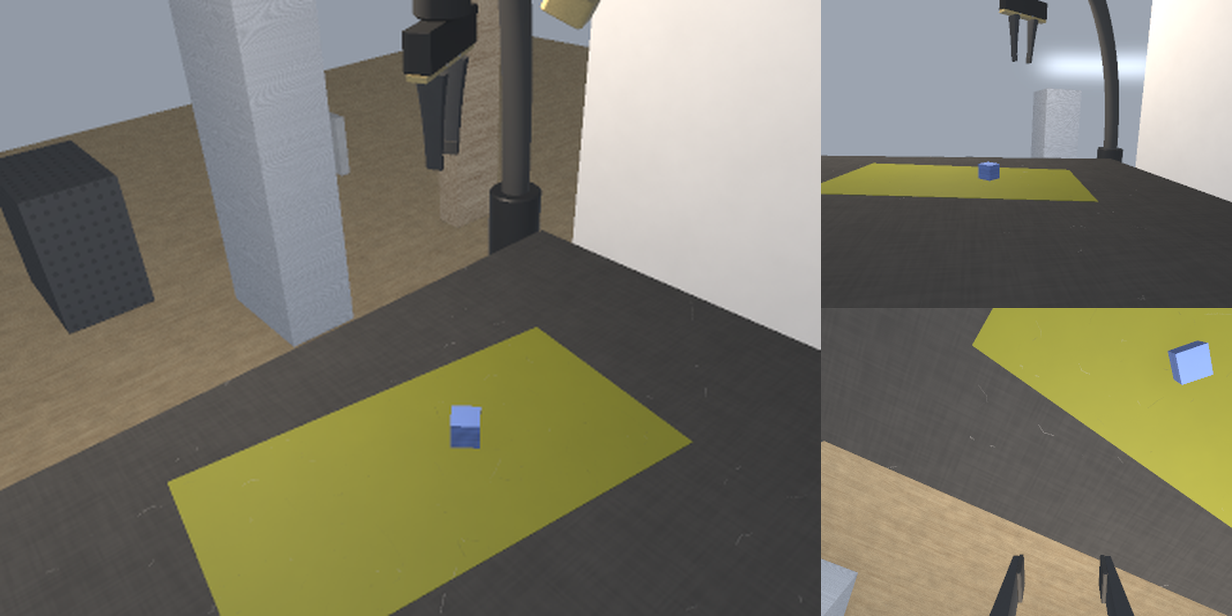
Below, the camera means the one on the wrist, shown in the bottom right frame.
Q: Camera view: the cube at [1191, 362] left or right of the gripper? Reply in plain English.
A: Right, as far as I can tell.
Q: how far forward must the claw go to be level with the cube at [1191, 362]
Reply in plain English.
A: Roughly 0.219m.
